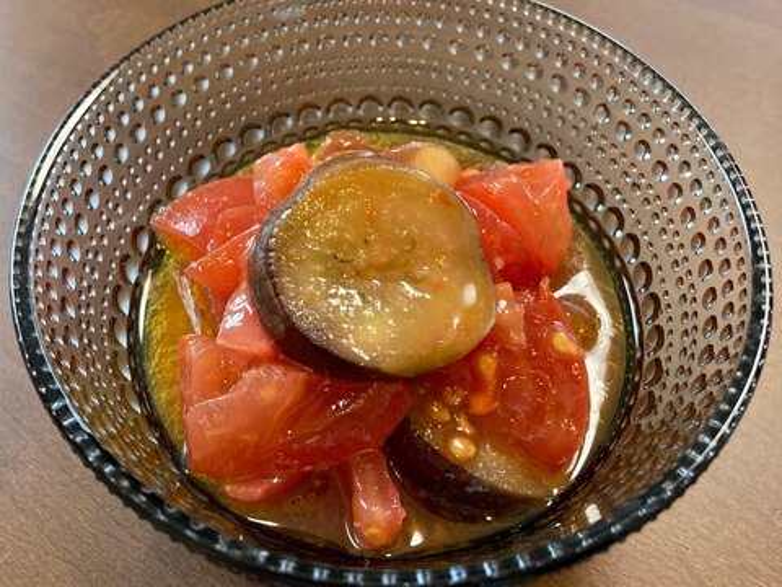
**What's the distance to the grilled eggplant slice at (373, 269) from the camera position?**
19.4 cm.

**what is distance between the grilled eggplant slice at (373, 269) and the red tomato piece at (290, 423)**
2.8 cm.

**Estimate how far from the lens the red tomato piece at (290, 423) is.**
19.4 cm.

